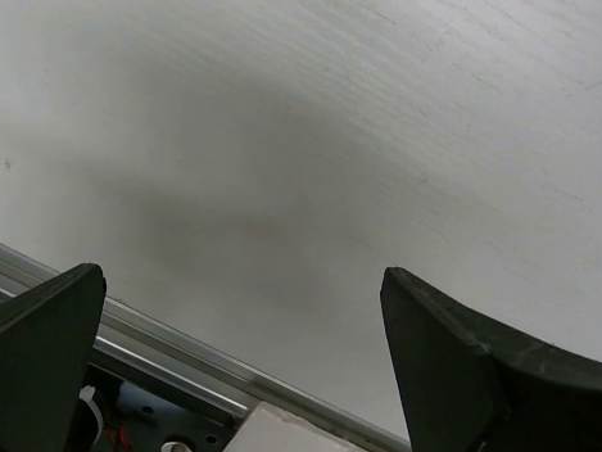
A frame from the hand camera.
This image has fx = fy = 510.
<question>Check whether the distance from the camera to point <94, 283> exceeds 0.2 m.
A. No
B. Yes</question>
<answer>A.</answer>
<question>What's the camera's distance to point <501, 293>?
A. 0.231 m
B. 0.130 m</question>
<answer>A.</answer>
<question>How far off is point <412, 321> from whoever took this picture?
A. 0.355 m
B. 0.124 m
C. 0.250 m
D. 0.176 m</question>
<answer>B.</answer>
<question>Check whether the distance from the camera to point <349, 206> exceeds 0.5 m.
A. Yes
B. No</question>
<answer>B.</answer>
<question>what depth is point <533, 116> at
A. 0.336 m
B. 0.193 m
C. 0.111 m
D. 0.585 m</question>
<answer>B.</answer>
